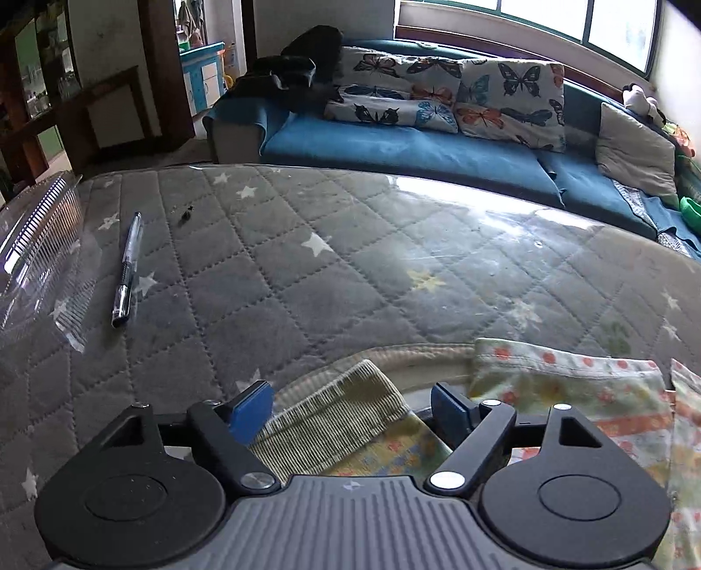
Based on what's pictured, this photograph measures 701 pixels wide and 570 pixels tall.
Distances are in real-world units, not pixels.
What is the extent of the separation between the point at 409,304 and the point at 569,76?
2.188 metres

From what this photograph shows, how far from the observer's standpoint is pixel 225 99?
966 mm

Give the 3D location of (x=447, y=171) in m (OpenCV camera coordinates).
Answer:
(0.315, -0.456, 0.989)

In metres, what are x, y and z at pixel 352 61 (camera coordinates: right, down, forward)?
(-0.003, -1.183, 1.236)

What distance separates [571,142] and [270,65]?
1522 mm

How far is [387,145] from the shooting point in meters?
1.076

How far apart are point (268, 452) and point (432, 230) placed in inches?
8.07

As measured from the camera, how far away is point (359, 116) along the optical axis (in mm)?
1235

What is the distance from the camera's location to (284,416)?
0.522ft

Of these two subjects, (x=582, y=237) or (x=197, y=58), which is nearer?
(x=582, y=237)

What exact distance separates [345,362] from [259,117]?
1098mm

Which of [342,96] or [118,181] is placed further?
[342,96]

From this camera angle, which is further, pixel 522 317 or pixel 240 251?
pixel 240 251

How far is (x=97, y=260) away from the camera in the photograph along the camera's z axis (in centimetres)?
23.6

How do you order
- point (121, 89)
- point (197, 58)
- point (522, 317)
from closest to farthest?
point (522, 317)
point (121, 89)
point (197, 58)

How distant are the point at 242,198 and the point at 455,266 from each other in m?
0.203

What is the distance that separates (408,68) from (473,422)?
5.278 feet

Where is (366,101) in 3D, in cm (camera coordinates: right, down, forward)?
(6.1, -91.0, 123.4)

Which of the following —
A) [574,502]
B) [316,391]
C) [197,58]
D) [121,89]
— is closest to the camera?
[574,502]

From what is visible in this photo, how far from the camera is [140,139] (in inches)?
74.36

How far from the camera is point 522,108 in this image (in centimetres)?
119.3

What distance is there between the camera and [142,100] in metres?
1.626

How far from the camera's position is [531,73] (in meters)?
1.083
